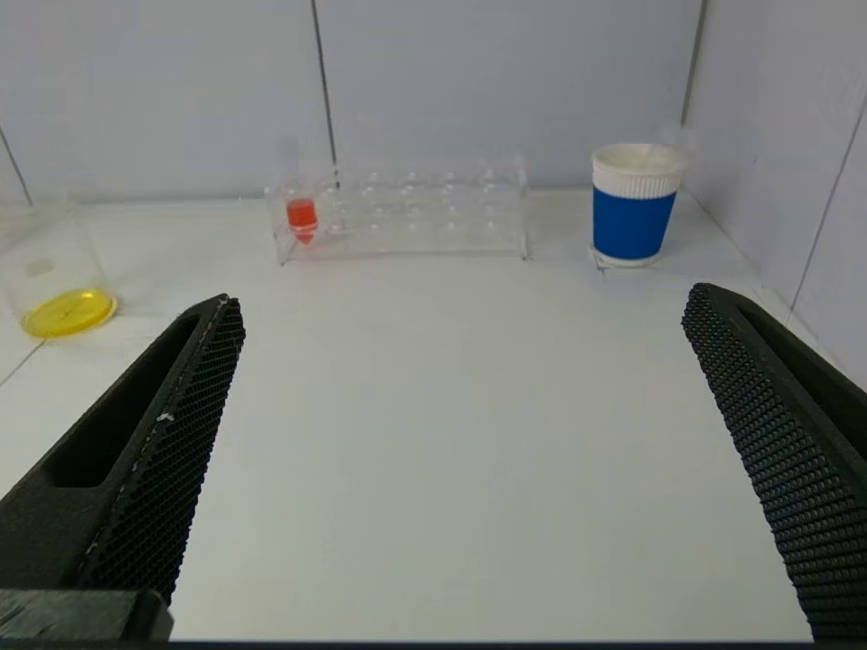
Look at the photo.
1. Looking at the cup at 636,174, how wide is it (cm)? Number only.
6.3
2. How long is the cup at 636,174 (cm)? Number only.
10.7
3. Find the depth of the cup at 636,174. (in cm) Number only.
46.5
